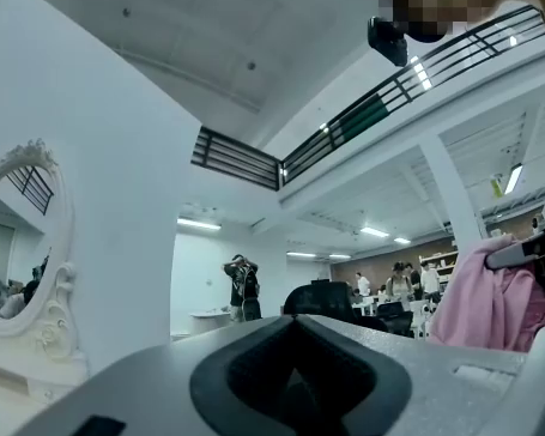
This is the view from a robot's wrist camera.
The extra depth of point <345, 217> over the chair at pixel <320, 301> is 11.2 feet.
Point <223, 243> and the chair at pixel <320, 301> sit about 11.2 feet from each other.
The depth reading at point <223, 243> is 12.6 feet.
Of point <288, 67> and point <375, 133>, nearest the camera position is point <375, 133>.
